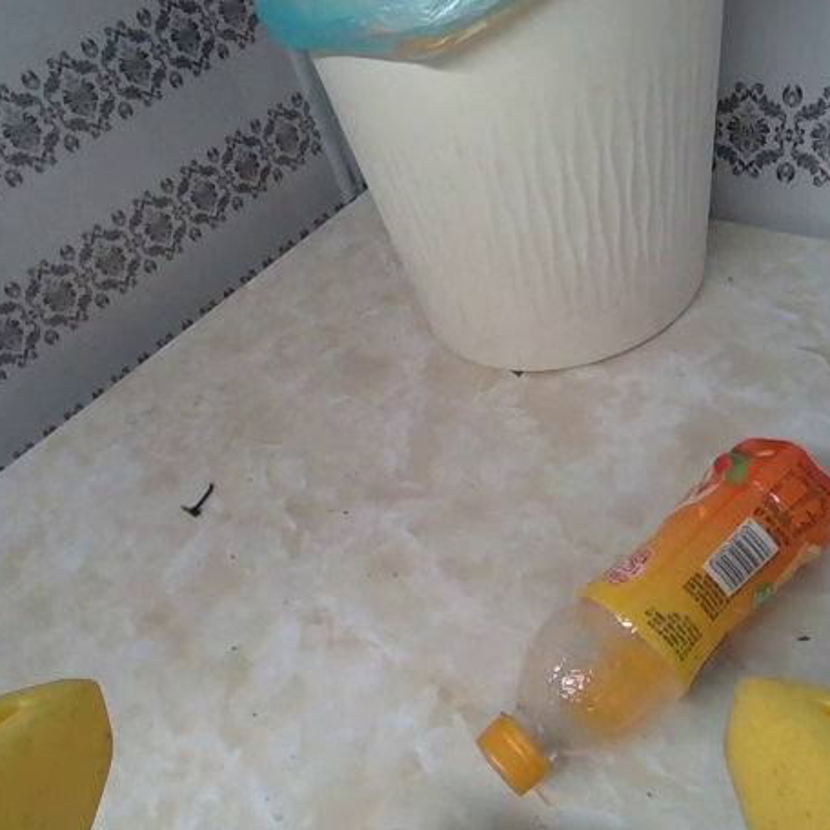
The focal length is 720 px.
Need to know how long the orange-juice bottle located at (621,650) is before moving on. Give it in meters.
0.199 m.
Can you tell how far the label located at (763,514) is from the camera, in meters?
0.321 m.
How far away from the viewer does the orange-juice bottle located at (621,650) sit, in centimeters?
30.2 cm.
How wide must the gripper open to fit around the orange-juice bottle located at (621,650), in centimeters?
5.5 cm.
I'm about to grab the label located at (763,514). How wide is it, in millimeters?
55 mm.
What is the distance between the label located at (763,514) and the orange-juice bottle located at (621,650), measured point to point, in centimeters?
9.1 cm.
